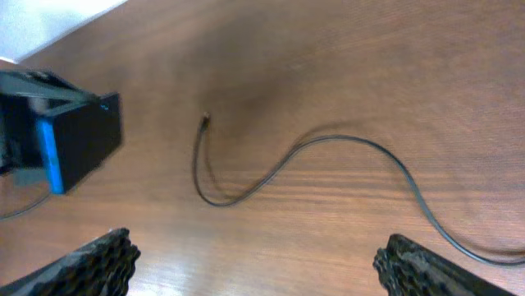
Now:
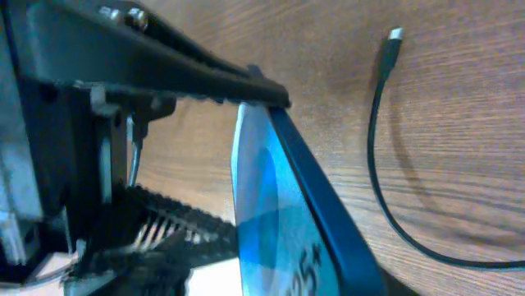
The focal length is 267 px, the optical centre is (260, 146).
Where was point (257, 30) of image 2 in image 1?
[154, 104]
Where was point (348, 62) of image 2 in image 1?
[191, 124]
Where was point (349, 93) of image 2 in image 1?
[191, 138]
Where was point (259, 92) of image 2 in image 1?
moved
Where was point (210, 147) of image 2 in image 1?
[118, 170]
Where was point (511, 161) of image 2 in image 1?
[238, 164]
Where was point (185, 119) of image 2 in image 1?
hidden
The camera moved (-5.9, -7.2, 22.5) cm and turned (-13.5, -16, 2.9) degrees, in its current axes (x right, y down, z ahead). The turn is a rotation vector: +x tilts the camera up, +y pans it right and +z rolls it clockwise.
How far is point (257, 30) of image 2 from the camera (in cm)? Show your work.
In image 1: (154, 104)
Lens distortion: small
Without the rotation = (154, 104) rotated by (13.5, 16, -2.9) degrees = (226, 45)
Disparity in x = 226 - 257 = -31 px
Pixels from centre = 226 - 260 = -34 px
Depth = (focal length · move right - pixels from centre · move ahead) / disparity = (267 · (-5.9) - (-34) · 22.5) / (-31) = (-1575.3 - (-765)) / (-31) = -810.3 / (-31) = 26.1 cm
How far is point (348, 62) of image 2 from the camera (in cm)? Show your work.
In image 1: (191, 124)
Lens distortion: small
Without the rotation = (191, 124) rotated by (13.5, 16, -2.9) degrees = (263, 61)
Disparity in x = 263 - 348 = -85 px
Pixels from centre = 263 - 260 = 3 px
Depth = (focal length · move right - pixels from centre · move ahead) / disparity = (267 · (-5.9) - 3 · 22.5) / (-85) = (-1575.3 - 67.5) / (-85) = -1642.8 / (-85) = 19.3 cm
